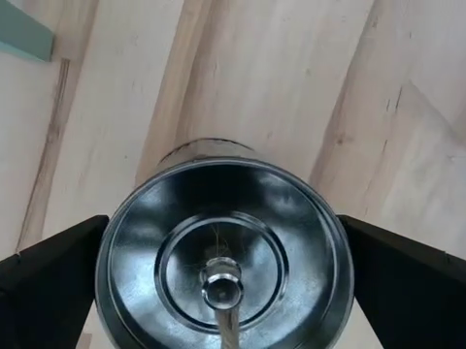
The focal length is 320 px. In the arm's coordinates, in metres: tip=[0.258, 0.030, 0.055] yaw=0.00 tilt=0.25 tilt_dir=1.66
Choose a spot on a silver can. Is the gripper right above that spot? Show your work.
Silver can: pixel (221, 206)
Where the gripper would land: (223, 232)
Error right in the image ≈ -0.002 m
Error up in the image ≈ 0.013 m
Image right, in the arm's axes = (cos(yaw), sin(yaw)) = (cos(0.00), sin(0.00)) = (1.000, 0.000)
Image up, in the arm's axes = (-sin(yaw), cos(yaw)) = (0.000, 1.000)
Move = error right × image right + error up × image up = -0.002 × (1.000, 0.000) + 0.013 × (0.000, 1.000) = (-0.002, 0.013) m
New position = tip + move = (0.258, 0.030) + (-0.002, 0.013) = (0.256, 0.043) m
Length of the move = √((-0.002)² + 0.013²) = 0.013 m
Lined up (within 0.02 m)? 0.013 < 0.02, so yes
